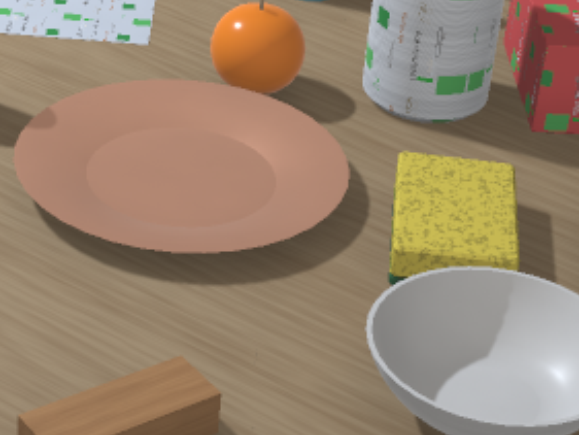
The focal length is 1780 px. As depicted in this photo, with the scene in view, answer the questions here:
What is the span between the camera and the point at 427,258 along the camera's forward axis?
102.0cm

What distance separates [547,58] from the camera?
1.172 meters

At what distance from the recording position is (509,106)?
1.231 m

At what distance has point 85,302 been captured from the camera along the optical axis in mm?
992

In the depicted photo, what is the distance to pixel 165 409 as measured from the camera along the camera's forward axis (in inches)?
34.60

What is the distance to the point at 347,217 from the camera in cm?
109.1

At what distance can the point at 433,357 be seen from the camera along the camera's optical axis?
0.967 metres

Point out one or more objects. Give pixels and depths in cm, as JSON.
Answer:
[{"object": "jar", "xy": [435, 15], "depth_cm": 115.1}]

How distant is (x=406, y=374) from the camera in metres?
0.947

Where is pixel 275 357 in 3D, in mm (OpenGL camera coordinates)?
(-8, -76, -965)
